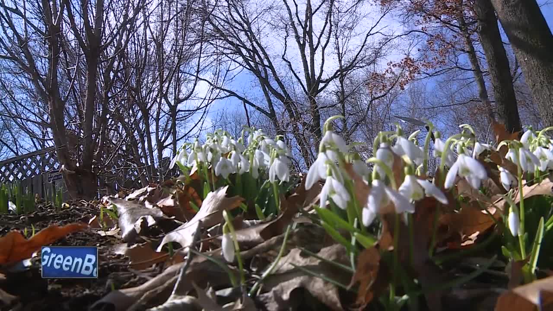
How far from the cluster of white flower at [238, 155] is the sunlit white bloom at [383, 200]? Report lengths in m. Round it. 0.27 m
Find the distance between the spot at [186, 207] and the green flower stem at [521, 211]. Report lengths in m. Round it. 0.33 m
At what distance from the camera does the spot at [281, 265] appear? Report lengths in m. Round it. 0.37 m
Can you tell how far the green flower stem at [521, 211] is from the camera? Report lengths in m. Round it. 0.37 m
